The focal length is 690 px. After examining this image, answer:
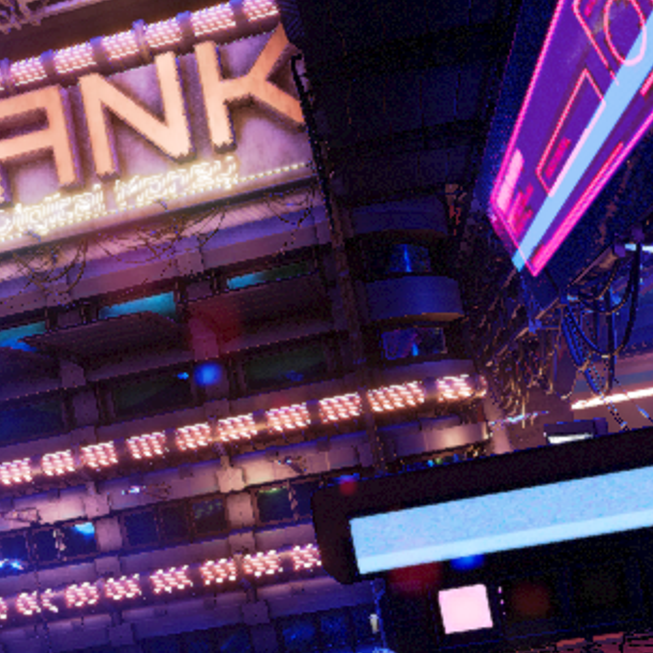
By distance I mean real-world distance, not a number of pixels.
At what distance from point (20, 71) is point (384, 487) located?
2497 cm

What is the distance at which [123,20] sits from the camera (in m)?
30.1

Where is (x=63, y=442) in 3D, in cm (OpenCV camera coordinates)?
(-953, 429, 2432)

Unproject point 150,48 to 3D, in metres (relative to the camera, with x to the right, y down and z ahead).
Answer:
(-6.04, -9.22, 25.64)

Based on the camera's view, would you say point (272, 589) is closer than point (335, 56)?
No

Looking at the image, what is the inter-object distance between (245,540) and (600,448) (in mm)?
18949

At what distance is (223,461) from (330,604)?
6181mm

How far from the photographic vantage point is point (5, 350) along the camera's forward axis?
845 inches

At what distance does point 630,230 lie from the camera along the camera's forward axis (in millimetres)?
13522

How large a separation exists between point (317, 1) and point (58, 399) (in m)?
17.3

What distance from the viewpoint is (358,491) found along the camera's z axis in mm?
5928

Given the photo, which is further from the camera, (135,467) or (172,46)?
(172,46)

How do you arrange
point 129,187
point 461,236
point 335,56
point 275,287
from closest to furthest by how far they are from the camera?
point 335,56
point 275,287
point 129,187
point 461,236

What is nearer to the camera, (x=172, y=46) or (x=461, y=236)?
(x=172, y=46)

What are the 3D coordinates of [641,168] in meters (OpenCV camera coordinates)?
(5.20, -2.48, 12.07)

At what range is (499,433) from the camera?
41709mm

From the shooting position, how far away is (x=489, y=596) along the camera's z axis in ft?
18.7

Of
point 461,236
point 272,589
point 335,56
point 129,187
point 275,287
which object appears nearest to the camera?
point 335,56

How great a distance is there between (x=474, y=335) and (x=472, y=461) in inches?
1404

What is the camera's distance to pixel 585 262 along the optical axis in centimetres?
1638

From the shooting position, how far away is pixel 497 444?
4137 cm

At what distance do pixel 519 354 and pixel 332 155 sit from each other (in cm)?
1261

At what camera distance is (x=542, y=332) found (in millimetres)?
25966
